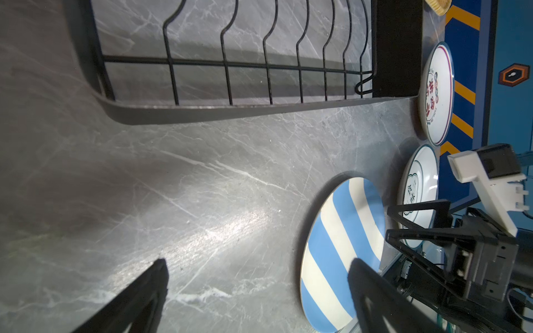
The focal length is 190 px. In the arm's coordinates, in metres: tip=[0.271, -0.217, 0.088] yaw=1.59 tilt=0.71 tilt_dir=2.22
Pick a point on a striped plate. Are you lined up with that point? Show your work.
Striped plate: at (347, 235)
Where the gripper would land if lowered vertically: (210, 222)
Offset right in the image ~ 0.202 m
Offset up in the image ~ -0.061 m
Image right, in the arm's axes = (cos(yaw), sin(yaw)) = (cos(1.59), sin(1.59)) = (-0.019, 1.000)
Image up, in the arm's axes = (-sin(yaw), cos(yaw)) = (-1.000, -0.019)
Move = offset right * image right + offset up * image up = 0.202 * (-0.019, 1.000) + (-0.061) * (-1.000, -0.019) = (0.057, 0.203) m
New position = tip + move = (0.271, -0.217) + (0.057, 0.203) = (0.328, -0.014) m
Distance to move = sqrt(0.057**2 + 0.203**2) = 0.211 m
Lined up (within 0.02 m)? 0.211 >= 0.02, so no
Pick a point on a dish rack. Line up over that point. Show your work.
Dish rack: at (395, 39)
Where the gripper would land if lowered vertically: (210, 222)
Offset right in the image ~ 0.204 m
Offset up in the image ~ 0.175 m
Image right, in the arm's axes = (cos(yaw), sin(yaw)) = (cos(1.59), sin(1.59)) = (-0.019, 1.000)
Image up, in the arm's axes = (-sin(yaw), cos(yaw)) = (-1.000, -0.019)
Move = offset right * image right + offset up * image up = 0.204 * (-0.019, 1.000) + 0.175 * (-1.000, -0.019) = (-0.179, 0.201) m
New position = tip + move = (0.271, -0.217) + (-0.179, 0.201) = (0.092, -0.016) m
Distance to move = sqrt((-0.179)**2 + 0.201**2) = 0.269 m
Lined up already (within 0.02 m)? 0.269 >= 0.02, so no
